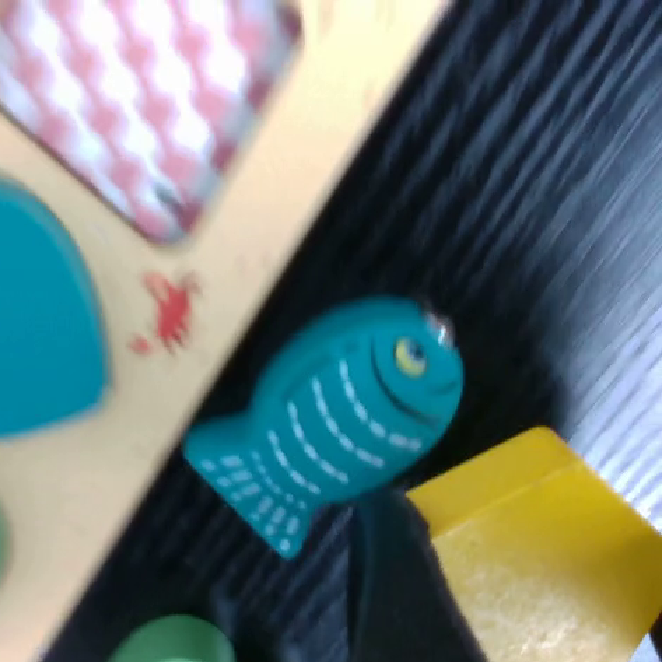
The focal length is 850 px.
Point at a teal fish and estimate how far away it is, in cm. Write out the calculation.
Location: (340, 419)
Edges: (234, 509), (442, 320)
Apparent size = sqrt((442 - 234)**2 + (509 - 320)**2) = 281 px
Actual size ~ 4.3 cm
Distance = focal length * actual size / apparent size = 850 * 4.3 / 281 = 13.0 cm
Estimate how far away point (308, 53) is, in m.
0.111
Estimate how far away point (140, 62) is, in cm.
11.0
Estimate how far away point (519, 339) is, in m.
0.129
